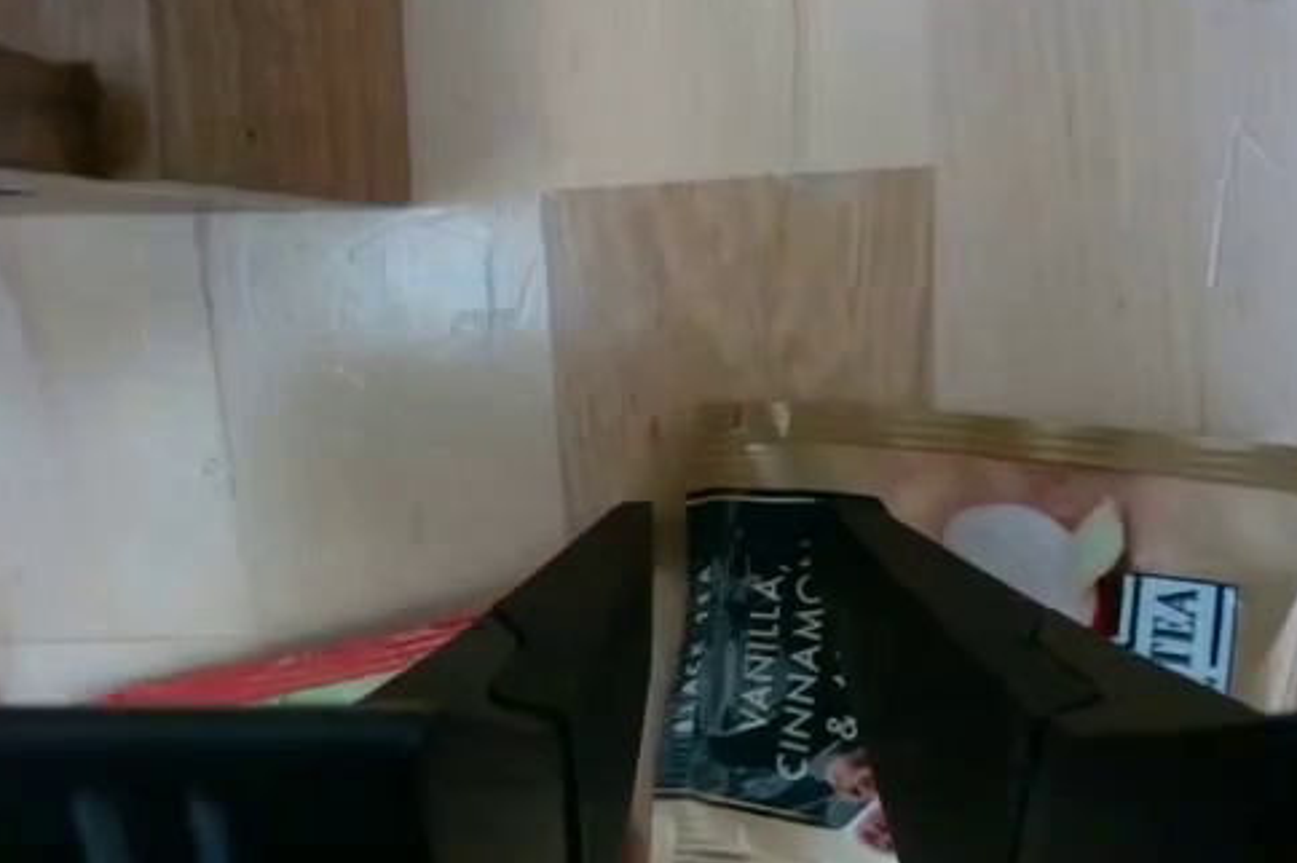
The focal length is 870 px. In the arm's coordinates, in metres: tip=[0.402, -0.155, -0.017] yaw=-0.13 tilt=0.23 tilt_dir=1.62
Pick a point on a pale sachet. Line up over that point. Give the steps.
Pale sachet: pixel (1027, 545)
Going straight down, the gripper lands at: (750, 543)
Gap right in the image ≈ 0.029 m
Gap up in the image ≈ 0.005 m
Image right, in the arm's axes = (cos(yaw), sin(yaw)) = (cos(-0.13), sin(-0.13)) = (0.992, -0.130)
Image up, in the arm's axes = (-sin(yaw), cos(yaw)) = (0.130, 0.992)
Move = gap right × image right + gap up × image up = 0.029 × (0.992, -0.130) + 0.005 × (0.130, 0.992) = (0.029, 0.001) m
New position = tip + move = (0.402, -0.155) + (0.029, 0.001) = (0.431, -0.154) m
Length of the move = √(0.029² + 0.001²) = 0.029 m
Lined up already (within 0.02 m)? 0.029 ≥ 0.02, so no
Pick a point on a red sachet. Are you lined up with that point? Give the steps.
Red sachet: pixel (280, 679)
Going straight down, the gripper lands at: (750, 543)
Gap right in the image ≈ -0.055 m
Gap up in the image ≈ -0.012 m
Image right, in the arm's axes = (cos(yaw), sin(yaw)) = (cos(-0.13), sin(-0.13)) = (0.992, -0.130)
Image up, in the arm's axes = (-sin(yaw), cos(yaw)) = (0.130, 0.992)
Move = gap right × image right + gap up × image up = -0.055 × (0.992, -0.130) + (-0.012) × (0.130, 0.992) = (-0.056, -0.005) m
New position = tip + move = (0.402, -0.155) + (-0.056, -0.005) = (0.346, -0.160) m
Length of the move = √((-0.056)² + (-0.005)²) = 0.056 m
Lined up (within 0.02 m)? 0.056 ≥ 0.02, so no
